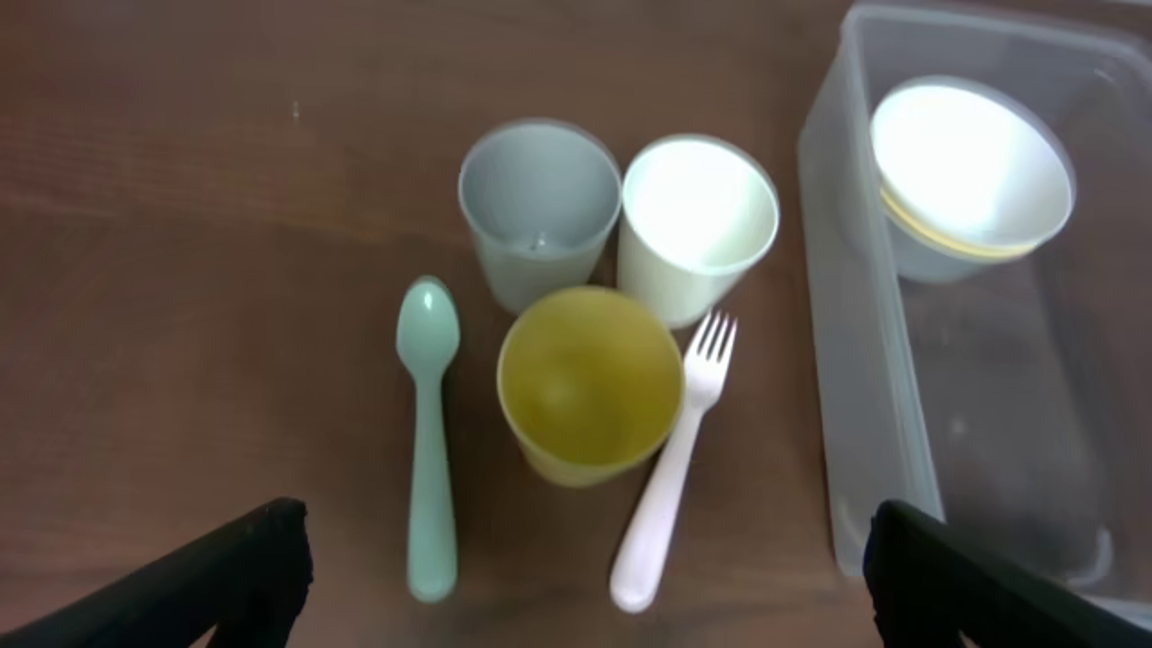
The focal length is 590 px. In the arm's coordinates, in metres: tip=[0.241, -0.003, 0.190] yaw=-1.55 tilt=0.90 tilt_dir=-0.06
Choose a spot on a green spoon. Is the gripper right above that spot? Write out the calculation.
Green spoon: at (429, 324)
Going straight down, the gripper lands at: (531, 575)
Offset right in the picture ≈ -0.060 m
Offset up in the picture ≈ 0.121 m
Picture right, in the arm's axes = (cos(yaw), sin(yaw)) = (cos(-1.55), sin(-1.55)) = (0.021, -1.000)
Picture up, in the arm's axes = (-sin(yaw), cos(yaw)) = (1.000, 0.021)
Move = offset right · picture right + offset up · picture up = -0.060 · (0.021, -1.000) + 0.121 · (1.000, 0.021) = (0.120, 0.063) m
New position = tip + move = (0.241, -0.003) + (0.120, 0.063) = (0.361, 0.060) m
Distance to move = √(0.120² + 0.063²) = 0.136 m
Lined up (within 0.02 m)? 0.136 ≥ 0.02, so no
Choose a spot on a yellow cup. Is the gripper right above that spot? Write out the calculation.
Yellow cup: at (589, 369)
Going straight down, the gripper lands at: (531, 575)
Offset right in the picture ≈ 0.024 m
Offset up in the picture ≈ 0.094 m
Picture right, in the arm's axes = (cos(yaw), sin(yaw)) = (cos(-1.55), sin(-1.55)) = (0.021, -1.000)
Picture up, in the arm's axes = (-sin(yaw), cos(yaw)) = (1.000, 0.021)
Move = offset right · picture right + offset up · picture up = 0.024 · (0.021, -1.000) + 0.094 · (1.000, 0.021) = (0.095, -0.022) m
New position = tip + move = (0.241, -0.003) + (0.095, -0.022) = (0.336, -0.025) m
Distance to move = √(0.095² + (-0.022)²) = 0.098 m
Lined up (within 0.02 m)? 0.098 ≥ 0.02, so no
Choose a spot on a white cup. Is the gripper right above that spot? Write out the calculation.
White cup: at (702, 206)
Going straight down, the gripper lands at: (531, 575)
Offset right in the picture ≈ 0.081 m
Offset up in the picture ≈ 0.180 m
Picture right, in the arm's axes = (cos(yaw), sin(yaw)) = (cos(-1.55), sin(-1.55)) = (0.021, -1.000)
Picture up, in the arm's axes = (-sin(yaw), cos(yaw)) = (1.000, 0.021)
Move = offset right · picture right + offset up · picture up = 0.081 · (0.021, -1.000) + 0.180 · (1.000, 0.021) = (0.182, -0.077) m
New position = tip + move = (0.241, -0.003) + (0.182, -0.077) = (0.423, -0.080) m
Distance to move = √(0.182² + (-0.077)²) = 0.198 m
Lined up (within 0.02 m)? 0.198 ≥ 0.02, so no
